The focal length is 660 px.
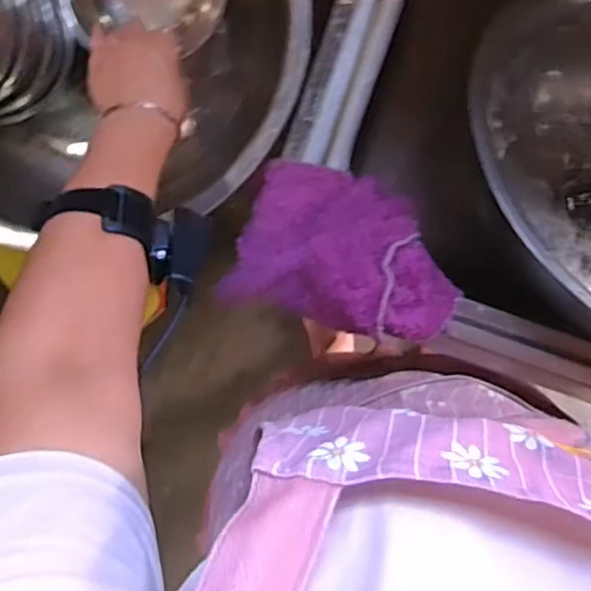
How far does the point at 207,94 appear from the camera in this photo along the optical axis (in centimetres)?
63.5

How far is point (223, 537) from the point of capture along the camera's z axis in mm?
225

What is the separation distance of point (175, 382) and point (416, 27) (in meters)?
0.86

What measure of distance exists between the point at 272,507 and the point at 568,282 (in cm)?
34.1

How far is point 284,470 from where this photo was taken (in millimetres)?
255

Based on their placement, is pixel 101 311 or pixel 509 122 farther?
pixel 509 122

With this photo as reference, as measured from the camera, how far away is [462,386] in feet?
1.51

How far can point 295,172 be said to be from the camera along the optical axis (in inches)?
20.82

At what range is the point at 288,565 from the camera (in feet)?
0.73

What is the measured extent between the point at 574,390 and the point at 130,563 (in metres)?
0.43

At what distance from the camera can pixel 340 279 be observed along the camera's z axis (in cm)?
50.7

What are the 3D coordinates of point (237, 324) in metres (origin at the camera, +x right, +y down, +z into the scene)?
(-0.116, 0.058, 1.355)

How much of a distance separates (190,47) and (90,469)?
0.39 metres

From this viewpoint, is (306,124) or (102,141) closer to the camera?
(102,141)

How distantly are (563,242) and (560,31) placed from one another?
0.23 metres

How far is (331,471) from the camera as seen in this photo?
25.5 centimetres

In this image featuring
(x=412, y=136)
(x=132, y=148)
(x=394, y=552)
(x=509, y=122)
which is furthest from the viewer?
(x=412, y=136)

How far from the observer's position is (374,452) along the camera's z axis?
0.27 m

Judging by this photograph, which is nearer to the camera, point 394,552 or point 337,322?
point 394,552

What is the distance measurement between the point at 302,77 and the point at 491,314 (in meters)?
0.26

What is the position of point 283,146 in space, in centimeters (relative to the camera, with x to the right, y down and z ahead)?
(-1.0, -12.3, 54.3)

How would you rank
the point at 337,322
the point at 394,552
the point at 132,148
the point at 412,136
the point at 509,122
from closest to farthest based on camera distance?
the point at 394,552
the point at 132,148
the point at 337,322
the point at 509,122
the point at 412,136

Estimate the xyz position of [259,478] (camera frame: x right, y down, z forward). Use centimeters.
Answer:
(-1.3, 6.8, 25.5)
